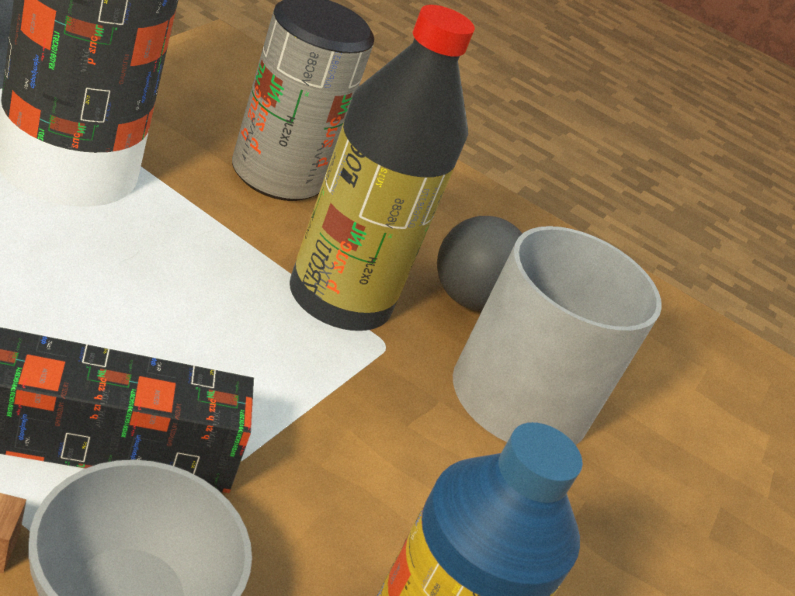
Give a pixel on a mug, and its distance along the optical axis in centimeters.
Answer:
[550, 342], 59.1 centimeters

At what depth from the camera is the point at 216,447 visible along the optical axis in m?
0.52

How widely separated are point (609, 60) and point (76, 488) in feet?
9.91

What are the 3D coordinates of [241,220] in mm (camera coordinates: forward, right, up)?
(715, -101, 50)

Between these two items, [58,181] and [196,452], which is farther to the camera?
[58,181]

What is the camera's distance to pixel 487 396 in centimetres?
62.8

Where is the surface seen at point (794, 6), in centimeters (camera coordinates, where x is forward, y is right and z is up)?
(369.3, 132.5, 97.3)

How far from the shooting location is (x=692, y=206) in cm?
272.3

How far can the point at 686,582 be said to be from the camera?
0.59 m

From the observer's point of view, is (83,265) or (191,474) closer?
(191,474)

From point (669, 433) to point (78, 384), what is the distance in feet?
1.21

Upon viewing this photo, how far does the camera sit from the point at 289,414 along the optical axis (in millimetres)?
594

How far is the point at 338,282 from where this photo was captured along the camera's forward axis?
0.64 m

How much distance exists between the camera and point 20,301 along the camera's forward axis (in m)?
0.59

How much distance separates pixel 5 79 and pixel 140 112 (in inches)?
3.14

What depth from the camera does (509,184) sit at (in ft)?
8.23

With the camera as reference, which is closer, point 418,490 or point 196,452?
point 196,452

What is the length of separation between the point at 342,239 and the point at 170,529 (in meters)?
0.20
